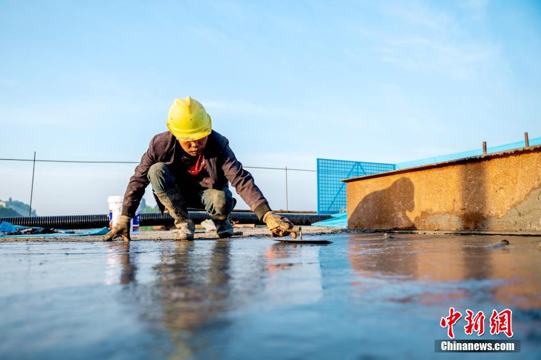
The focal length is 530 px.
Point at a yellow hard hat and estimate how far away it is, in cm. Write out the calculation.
Pixel: (188, 120)
Opposite edges: (171, 105), (206, 135)
Size in pixels = √((206 − 171)² + (135 − 105)²) = 46 px
Real size ≈ 23.0 cm
Depth = focal length × real size ÷ size in pixels = 530 × 23.0 ÷ 46 = 265.0 cm
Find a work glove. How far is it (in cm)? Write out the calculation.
Pixel: (278, 224)
Opposite edges: (263, 215), (296, 237)
Size in pixels = √((296 − 263)² + (237 − 215)²) = 40 px
Real size ≈ 18.1 cm
Depth = focal length × real size ÷ size in pixels = 530 × 18.1 ÷ 40 = 239.8 cm
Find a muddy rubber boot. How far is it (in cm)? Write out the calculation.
Pixel: (178, 213)
Opposite edges: (167, 189), (189, 240)
Size in pixels = √((189 − 167)² + (240 − 189)²) = 56 px
Real size ≈ 30.9 cm
Depth = focal length × real size ÷ size in pixels = 530 × 30.9 ÷ 56 = 292.4 cm
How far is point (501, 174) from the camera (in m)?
2.894
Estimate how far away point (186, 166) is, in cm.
294.5
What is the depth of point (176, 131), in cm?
266.5
